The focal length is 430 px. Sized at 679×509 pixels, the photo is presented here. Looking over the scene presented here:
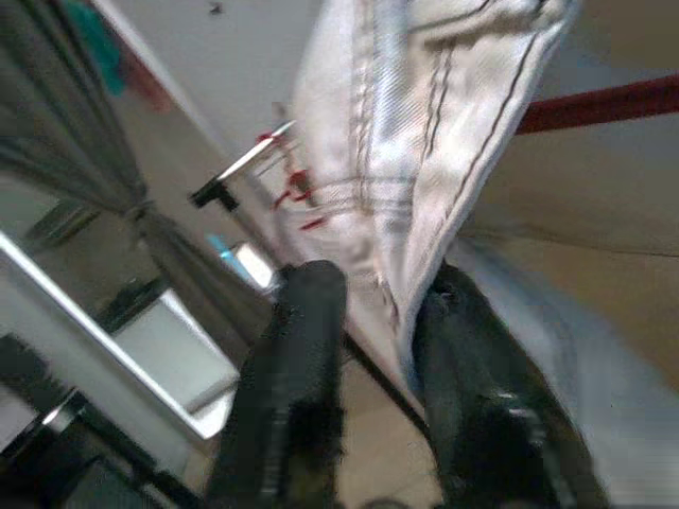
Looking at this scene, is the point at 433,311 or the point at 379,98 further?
the point at 379,98

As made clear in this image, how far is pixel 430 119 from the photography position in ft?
0.314

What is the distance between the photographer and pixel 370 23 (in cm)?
11.1

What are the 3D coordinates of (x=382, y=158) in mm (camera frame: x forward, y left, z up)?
(106, -10, 24)

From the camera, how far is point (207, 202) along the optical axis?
2.165 feet

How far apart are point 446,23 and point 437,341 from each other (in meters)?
0.069

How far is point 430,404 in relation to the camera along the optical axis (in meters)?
0.072

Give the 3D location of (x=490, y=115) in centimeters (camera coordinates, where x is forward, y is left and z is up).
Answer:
(7.7, -2.7, 2.5)

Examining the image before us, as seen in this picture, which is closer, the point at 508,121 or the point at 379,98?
the point at 508,121

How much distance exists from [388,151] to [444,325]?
0.165 feet

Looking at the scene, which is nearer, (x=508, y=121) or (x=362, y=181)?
(x=508, y=121)

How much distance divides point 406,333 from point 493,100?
45mm

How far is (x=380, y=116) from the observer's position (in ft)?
0.353

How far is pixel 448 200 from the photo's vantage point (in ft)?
0.263

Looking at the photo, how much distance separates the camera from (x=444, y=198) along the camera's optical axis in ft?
0.268

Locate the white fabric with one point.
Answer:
(424, 212)

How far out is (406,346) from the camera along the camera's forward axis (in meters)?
0.079
